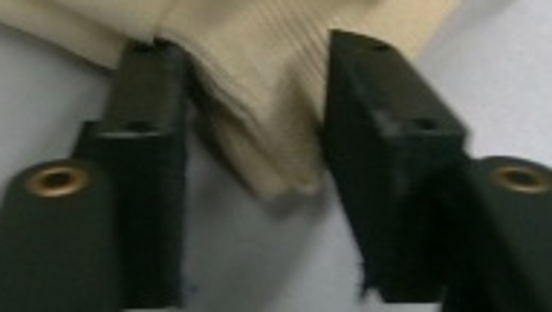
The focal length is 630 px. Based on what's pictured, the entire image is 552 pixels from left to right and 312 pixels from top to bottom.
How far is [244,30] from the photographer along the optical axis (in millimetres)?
100

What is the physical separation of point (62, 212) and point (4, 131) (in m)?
0.046

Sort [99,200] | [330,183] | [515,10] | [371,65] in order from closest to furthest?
[99,200] → [371,65] → [330,183] → [515,10]

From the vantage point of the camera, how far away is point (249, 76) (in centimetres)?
9.8

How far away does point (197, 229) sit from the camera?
105mm

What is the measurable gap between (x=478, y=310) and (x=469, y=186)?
14 millimetres

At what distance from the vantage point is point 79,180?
6.9cm

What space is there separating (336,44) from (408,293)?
37 mm

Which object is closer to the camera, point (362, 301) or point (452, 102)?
point (362, 301)

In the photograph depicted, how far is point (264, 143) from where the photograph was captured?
0.324 ft

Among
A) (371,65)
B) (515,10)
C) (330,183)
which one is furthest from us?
(515,10)

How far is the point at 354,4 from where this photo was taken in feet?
0.343

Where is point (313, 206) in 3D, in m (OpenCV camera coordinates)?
(0.006, 0.009, 0.112)

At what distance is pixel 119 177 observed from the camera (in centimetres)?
7.3

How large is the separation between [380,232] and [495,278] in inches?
0.72

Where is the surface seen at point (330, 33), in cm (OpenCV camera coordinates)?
(0.8, -2.0, 10.0)

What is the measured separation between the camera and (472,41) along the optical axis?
0.135 m

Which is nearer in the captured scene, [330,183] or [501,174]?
[501,174]

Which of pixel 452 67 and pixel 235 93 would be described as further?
pixel 452 67

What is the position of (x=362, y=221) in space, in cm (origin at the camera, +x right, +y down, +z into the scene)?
(1.1, 0.9, 8.6)

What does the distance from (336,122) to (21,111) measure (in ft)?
0.177

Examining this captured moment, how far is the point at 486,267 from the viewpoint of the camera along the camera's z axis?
0.219 feet
